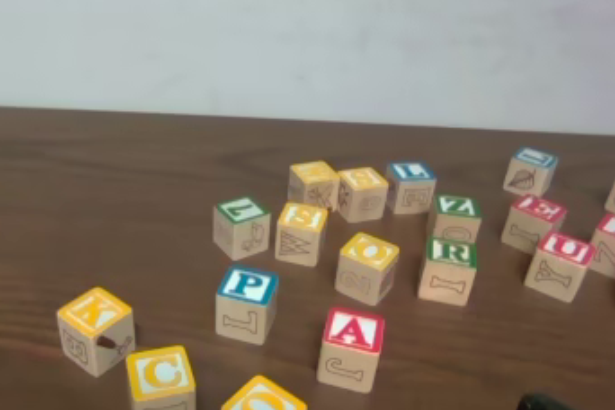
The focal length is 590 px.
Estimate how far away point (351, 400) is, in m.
0.307
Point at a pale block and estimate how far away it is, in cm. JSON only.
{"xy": [96, 319], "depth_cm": 31.1}
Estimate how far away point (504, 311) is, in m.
0.367
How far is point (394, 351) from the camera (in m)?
0.337
